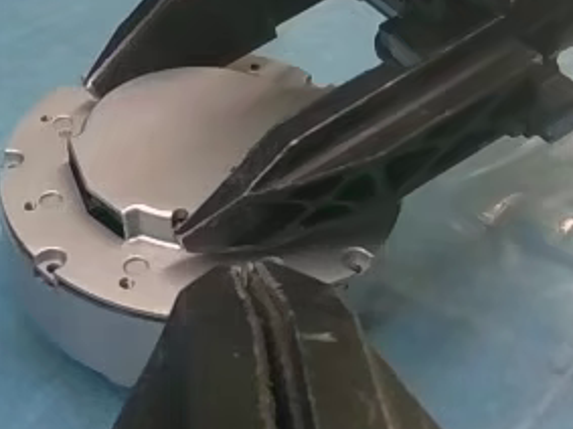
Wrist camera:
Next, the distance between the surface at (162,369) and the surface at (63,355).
0.120 m.
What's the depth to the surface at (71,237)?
0.164 m.
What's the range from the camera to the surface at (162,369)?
0.077 m.
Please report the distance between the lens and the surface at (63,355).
0.187 m.
